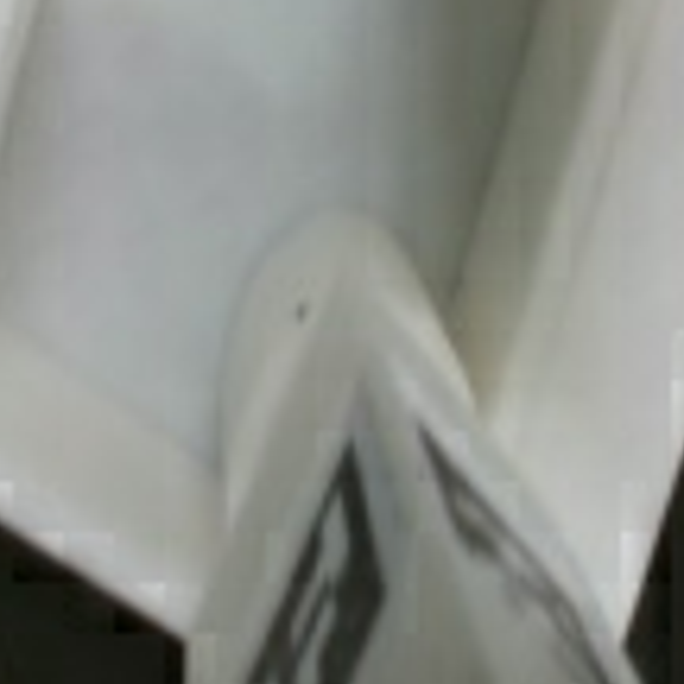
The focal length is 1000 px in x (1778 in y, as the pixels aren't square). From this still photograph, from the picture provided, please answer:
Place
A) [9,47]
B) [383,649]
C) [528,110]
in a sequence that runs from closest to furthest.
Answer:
[383,649] → [9,47] → [528,110]

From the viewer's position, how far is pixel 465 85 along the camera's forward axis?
0.477ft

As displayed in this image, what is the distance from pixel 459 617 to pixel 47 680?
101 millimetres

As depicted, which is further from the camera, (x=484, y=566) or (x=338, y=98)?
(x=338, y=98)

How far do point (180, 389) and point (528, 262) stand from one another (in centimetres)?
5.2

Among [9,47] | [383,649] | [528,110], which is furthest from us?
[528,110]

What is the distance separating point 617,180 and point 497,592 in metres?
0.055

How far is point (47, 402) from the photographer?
13.5 cm

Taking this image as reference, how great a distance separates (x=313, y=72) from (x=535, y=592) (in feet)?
0.220

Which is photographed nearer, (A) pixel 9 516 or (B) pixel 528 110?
(A) pixel 9 516

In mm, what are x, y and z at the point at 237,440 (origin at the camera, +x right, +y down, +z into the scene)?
(-14, 7, 133)

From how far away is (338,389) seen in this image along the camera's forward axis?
4.10 inches

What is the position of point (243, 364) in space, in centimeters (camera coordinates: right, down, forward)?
(-1.3, 0.2, 13.8)

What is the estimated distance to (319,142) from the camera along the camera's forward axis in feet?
0.472

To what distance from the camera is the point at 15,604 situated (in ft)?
0.492

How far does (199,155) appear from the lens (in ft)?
0.466

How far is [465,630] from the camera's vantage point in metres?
0.067

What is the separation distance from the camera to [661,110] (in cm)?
12.2

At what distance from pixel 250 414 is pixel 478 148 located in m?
0.042

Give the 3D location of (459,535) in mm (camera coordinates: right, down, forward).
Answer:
(9, 9, 79)

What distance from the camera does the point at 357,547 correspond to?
8.5cm
